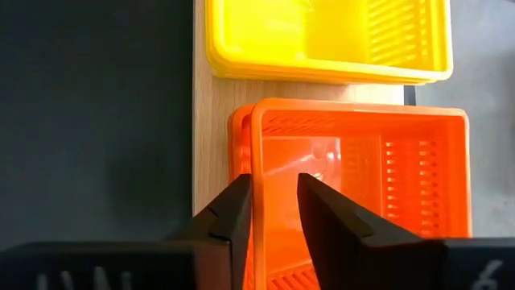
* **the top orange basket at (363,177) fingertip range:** 126 mm
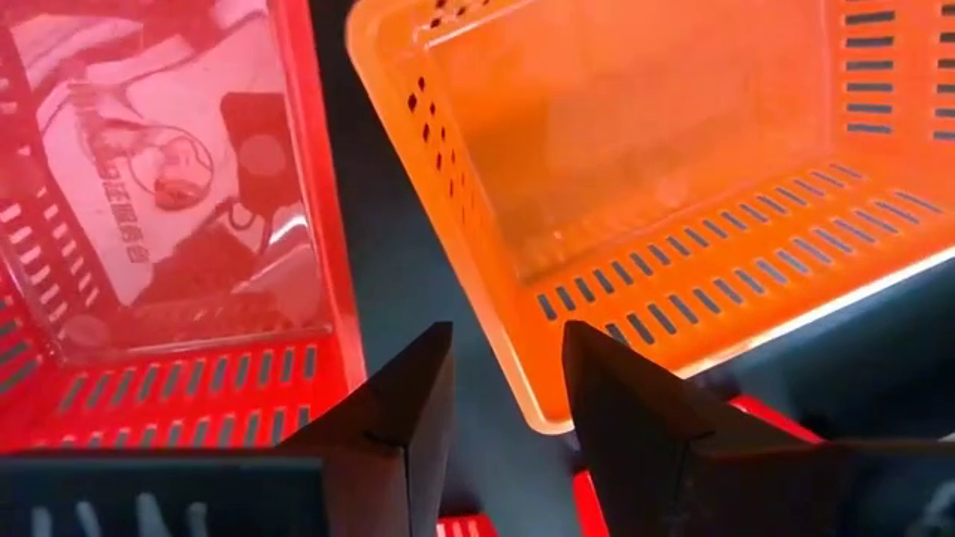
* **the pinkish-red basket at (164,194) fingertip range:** 109 mm
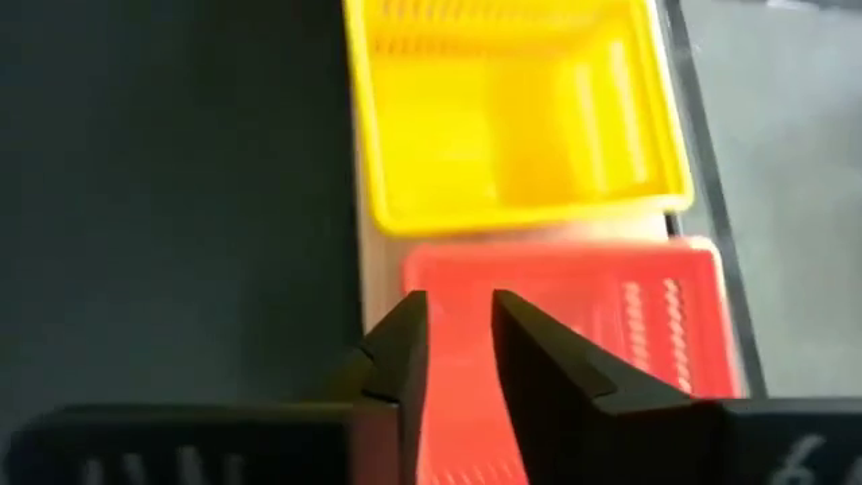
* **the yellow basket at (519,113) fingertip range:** 211 mm
